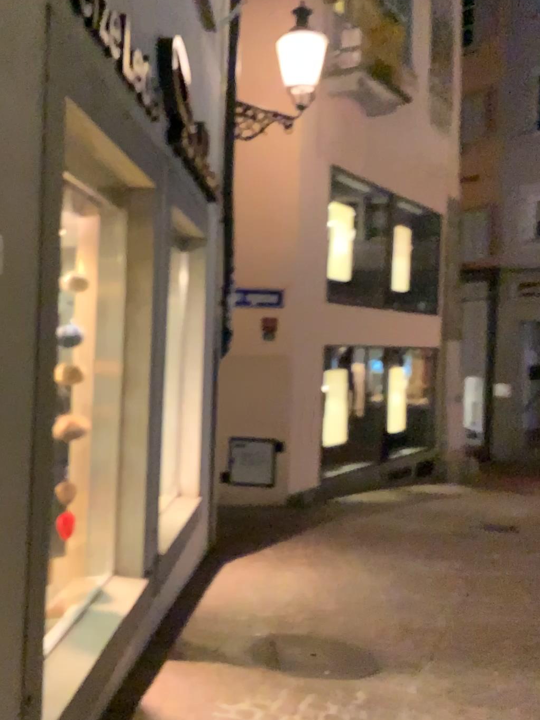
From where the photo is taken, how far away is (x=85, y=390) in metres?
4.00

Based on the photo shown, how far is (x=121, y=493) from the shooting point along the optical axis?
4.31 meters

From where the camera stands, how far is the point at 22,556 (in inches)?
89.6

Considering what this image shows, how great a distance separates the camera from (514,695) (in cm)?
379

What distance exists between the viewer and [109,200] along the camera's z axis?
399 centimetres

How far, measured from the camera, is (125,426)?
4223 millimetres

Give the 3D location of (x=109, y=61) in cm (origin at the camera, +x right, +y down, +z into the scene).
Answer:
(-54, -100, 279)

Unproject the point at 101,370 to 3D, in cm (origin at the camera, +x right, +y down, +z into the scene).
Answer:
(-82, 5, 412)

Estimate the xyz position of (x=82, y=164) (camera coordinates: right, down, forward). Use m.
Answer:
(-0.74, -0.77, 3.30)

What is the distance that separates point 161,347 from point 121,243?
0.55 meters

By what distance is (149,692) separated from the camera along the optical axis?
3.59 meters

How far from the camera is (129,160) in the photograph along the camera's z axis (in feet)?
11.1

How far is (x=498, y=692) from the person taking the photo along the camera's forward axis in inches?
151
